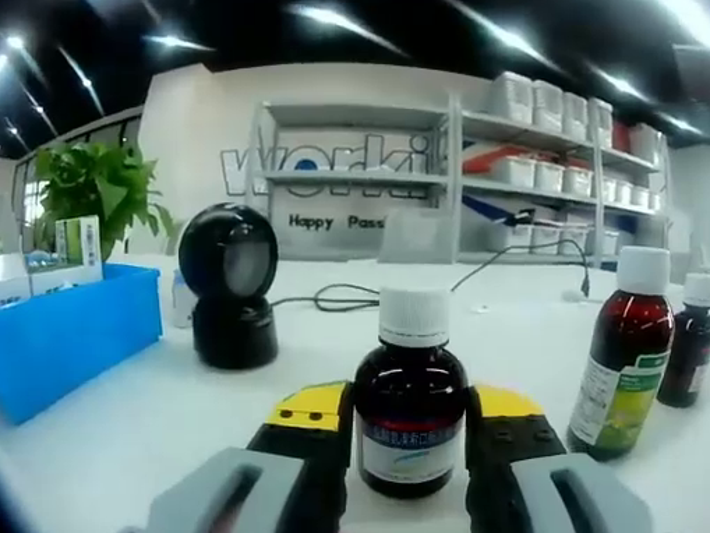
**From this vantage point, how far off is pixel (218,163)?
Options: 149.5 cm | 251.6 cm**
251.6 cm

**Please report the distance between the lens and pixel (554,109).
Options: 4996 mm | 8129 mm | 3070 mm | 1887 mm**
1887 mm

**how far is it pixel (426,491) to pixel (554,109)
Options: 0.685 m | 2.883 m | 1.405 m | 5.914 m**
2.883 m

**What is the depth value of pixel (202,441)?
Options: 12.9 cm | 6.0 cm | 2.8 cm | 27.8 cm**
12.9 cm

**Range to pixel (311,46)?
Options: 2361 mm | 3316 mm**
2361 mm

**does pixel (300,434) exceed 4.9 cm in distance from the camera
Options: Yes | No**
Yes

